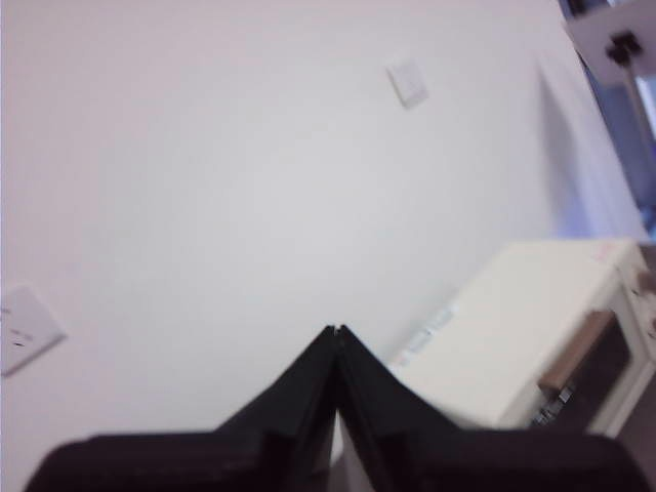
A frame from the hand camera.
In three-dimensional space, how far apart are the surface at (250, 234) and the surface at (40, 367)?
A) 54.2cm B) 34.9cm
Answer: B)
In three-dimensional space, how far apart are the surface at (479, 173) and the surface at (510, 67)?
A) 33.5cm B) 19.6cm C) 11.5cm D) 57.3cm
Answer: A)
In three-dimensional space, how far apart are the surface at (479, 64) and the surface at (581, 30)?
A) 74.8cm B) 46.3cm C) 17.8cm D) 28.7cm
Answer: D)
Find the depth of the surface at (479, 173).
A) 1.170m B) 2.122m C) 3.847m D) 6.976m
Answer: A)
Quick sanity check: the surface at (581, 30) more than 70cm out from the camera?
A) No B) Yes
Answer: B)
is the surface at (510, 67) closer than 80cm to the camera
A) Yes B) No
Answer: B)
